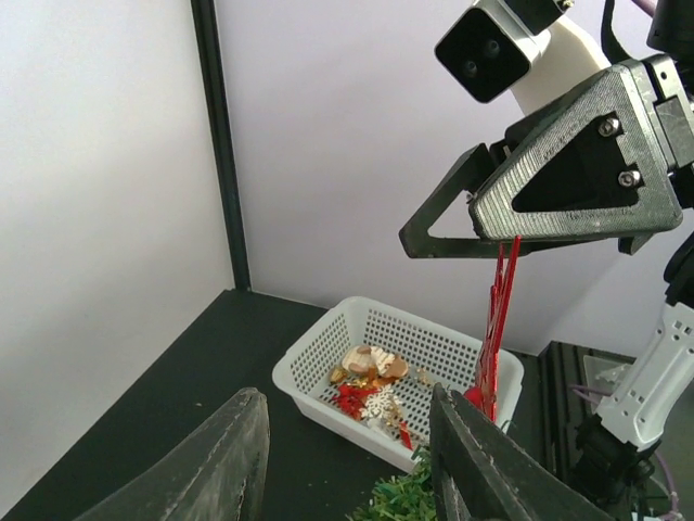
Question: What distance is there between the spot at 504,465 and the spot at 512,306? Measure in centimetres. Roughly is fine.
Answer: Best guess: 88 centimetres.

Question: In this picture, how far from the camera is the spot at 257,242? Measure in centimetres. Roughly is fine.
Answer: Depth: 102 centimetres.

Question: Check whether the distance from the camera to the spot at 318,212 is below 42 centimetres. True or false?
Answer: false

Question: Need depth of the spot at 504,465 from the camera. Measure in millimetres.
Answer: Depth: 60 millimetres.

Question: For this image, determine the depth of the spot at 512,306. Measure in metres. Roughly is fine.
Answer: I'd estimate 0.88 metres.

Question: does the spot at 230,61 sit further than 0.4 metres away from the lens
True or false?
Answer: true

